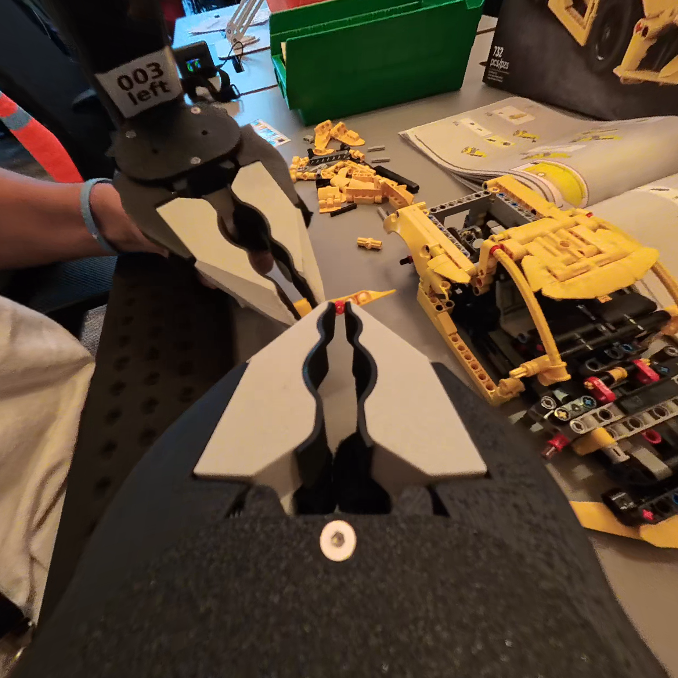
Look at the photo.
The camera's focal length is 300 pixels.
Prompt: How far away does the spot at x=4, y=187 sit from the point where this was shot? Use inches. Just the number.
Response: 9.8

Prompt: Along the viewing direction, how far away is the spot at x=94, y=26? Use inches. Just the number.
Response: 5.0

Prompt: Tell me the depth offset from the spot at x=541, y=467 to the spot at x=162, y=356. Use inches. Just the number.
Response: 6.0

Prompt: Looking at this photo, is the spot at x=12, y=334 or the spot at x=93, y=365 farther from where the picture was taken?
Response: spot at x=93, y=365

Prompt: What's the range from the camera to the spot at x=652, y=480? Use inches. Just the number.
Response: 5.2

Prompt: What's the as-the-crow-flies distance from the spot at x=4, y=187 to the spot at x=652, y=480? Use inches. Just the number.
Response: 18.8

